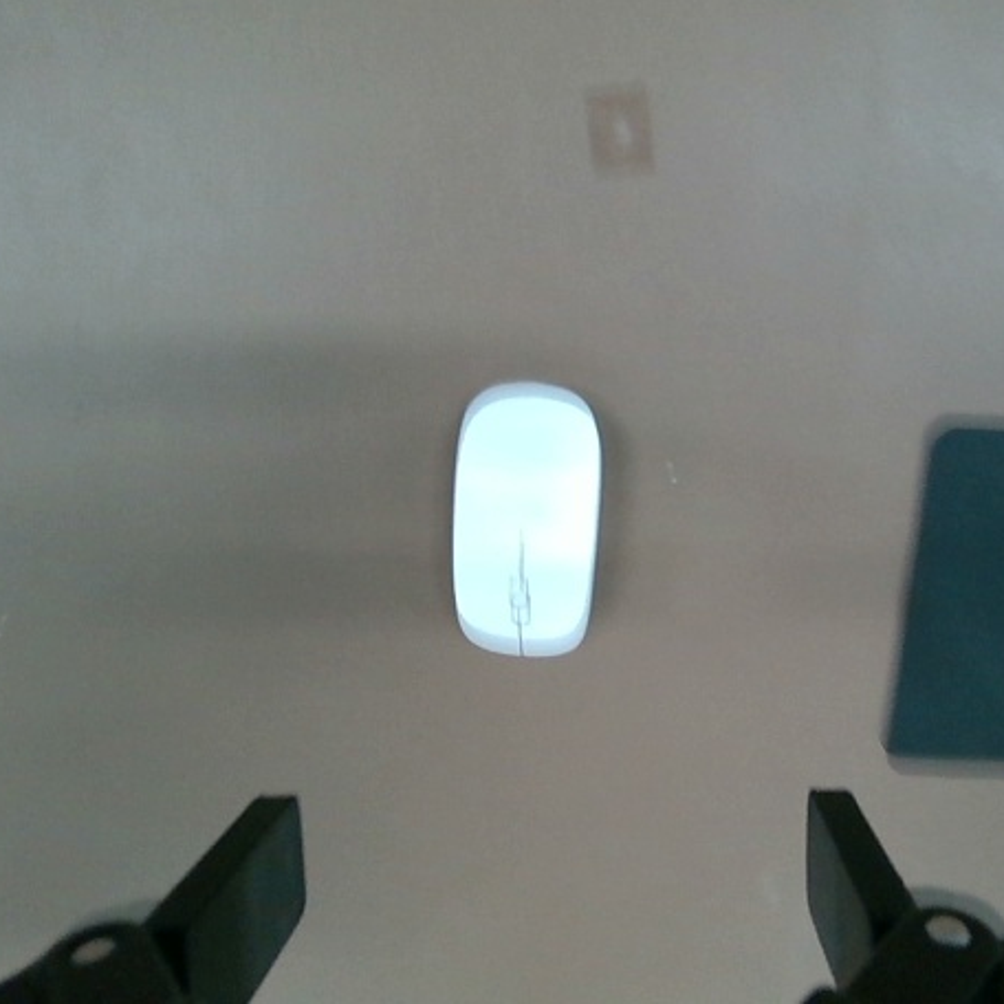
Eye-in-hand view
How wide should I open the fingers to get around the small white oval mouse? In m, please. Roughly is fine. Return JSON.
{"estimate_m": 0.06}
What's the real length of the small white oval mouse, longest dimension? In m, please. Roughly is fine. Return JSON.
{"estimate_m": 0.12}
